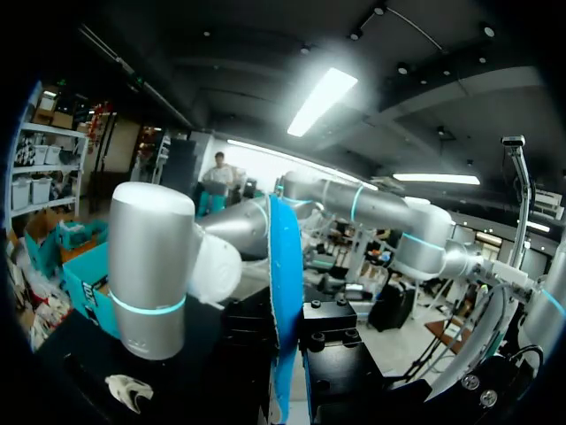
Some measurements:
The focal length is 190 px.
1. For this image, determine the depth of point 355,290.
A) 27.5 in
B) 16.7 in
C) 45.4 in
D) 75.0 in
D
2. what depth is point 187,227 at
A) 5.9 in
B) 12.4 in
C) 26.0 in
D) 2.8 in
A
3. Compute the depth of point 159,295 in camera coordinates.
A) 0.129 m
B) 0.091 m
A
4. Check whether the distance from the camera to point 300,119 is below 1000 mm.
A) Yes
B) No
B
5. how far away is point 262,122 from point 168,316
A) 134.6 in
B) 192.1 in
B
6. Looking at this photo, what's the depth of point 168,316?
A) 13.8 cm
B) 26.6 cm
A
